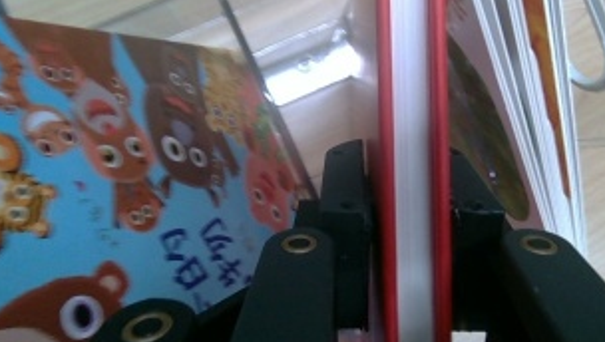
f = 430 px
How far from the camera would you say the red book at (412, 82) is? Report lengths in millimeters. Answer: Somewhere near 74 mm.
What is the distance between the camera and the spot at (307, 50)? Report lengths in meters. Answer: Roughly 0.312 m.
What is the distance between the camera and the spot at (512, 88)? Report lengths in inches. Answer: Depth: 7.4 in.
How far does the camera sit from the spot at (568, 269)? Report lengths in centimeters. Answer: I'd estimate 6.4 cm.
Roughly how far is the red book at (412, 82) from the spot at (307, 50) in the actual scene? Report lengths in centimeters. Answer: Around 25.0 cm.
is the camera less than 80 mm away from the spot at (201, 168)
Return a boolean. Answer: false
